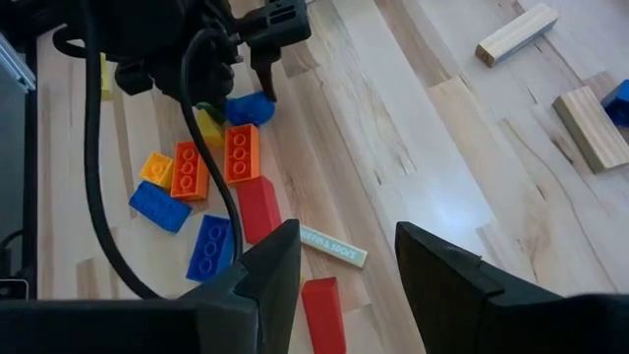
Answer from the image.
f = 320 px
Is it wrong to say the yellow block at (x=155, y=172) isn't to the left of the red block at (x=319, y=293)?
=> Yes
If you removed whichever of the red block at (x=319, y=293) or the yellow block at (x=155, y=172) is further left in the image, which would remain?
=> The red block
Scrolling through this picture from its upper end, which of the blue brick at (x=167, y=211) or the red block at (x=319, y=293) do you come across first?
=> The blue brick
